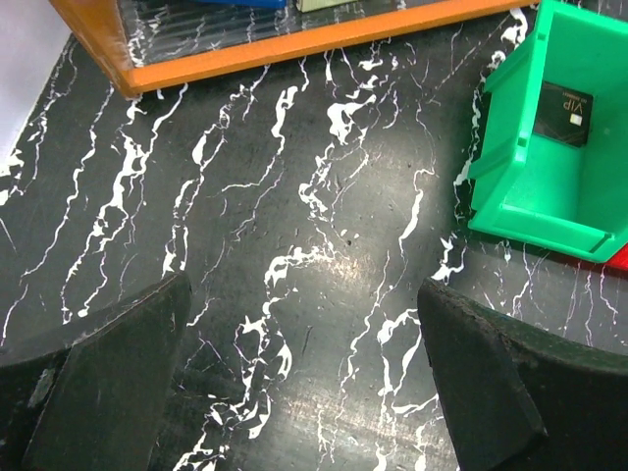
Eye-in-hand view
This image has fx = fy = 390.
<question>From the camera's view, which way, right or left, would the black VIP card located at (563,112) need to slide to meet the gripper?
1. left
2. right</question>
<answer>1</answer>
<question>If the wrist turned the camera away from the green bin located at (546,191), would it be turning right or left?
1. right
2. left</question>
<answer>2</answer>
